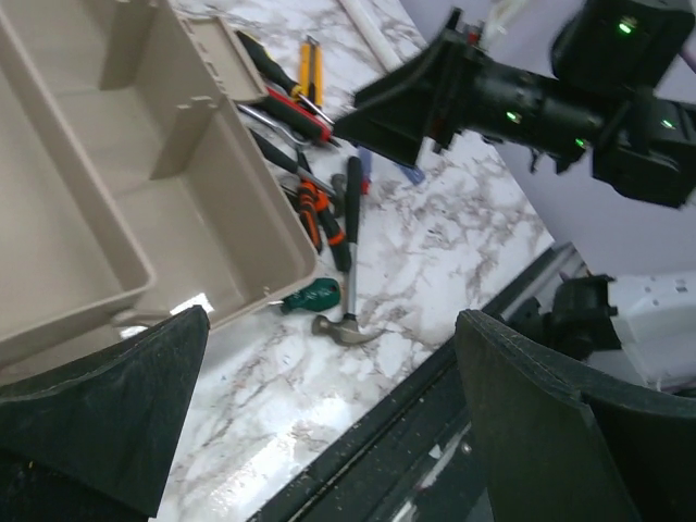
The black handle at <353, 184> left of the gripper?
No.
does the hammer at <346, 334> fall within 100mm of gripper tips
No.
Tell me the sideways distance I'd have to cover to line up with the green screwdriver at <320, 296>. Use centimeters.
The TCP must translate sideways to align with the green screwdriver at <320, 296>, by 2.3cm left.
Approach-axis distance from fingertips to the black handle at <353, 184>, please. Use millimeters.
The remaining forward travel before the fingers are even with the black handle at <353, 184> is 327mm.
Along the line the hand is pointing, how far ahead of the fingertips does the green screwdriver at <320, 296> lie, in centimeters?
The remaining forward travel before the fingers are even with the green screwdriver at <320, 296> is 16.1cm.
